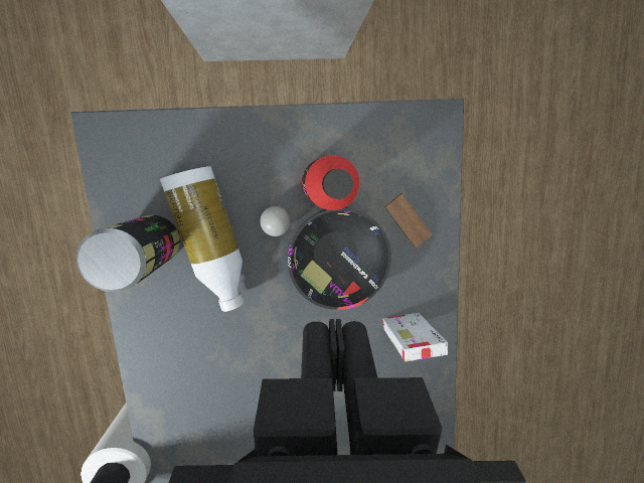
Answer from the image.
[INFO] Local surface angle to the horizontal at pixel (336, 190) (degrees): 0
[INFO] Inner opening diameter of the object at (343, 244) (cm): 13
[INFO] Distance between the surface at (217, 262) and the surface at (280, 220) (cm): 9
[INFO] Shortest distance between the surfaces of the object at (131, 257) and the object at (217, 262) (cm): 1
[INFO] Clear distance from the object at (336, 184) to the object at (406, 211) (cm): 6
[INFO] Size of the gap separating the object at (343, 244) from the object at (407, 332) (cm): 6
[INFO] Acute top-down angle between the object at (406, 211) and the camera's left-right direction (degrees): 51
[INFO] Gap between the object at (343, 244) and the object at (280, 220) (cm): 1
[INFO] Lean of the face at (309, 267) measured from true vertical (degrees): 62
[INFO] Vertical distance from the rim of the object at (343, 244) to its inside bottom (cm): 4
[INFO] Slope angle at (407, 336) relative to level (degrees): 90
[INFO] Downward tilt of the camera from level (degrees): 77
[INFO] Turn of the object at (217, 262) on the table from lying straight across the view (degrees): 75
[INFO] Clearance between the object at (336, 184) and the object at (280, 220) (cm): 3
